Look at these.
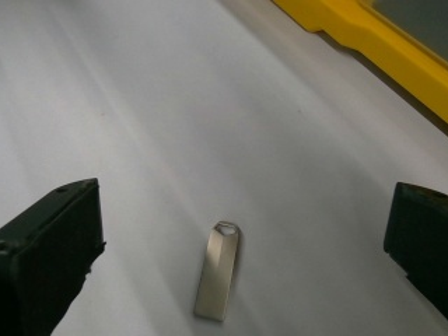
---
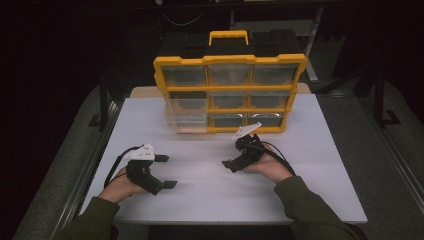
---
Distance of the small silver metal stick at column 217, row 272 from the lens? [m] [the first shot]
0.124m.
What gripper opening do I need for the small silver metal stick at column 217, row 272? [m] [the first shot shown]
0.013m.
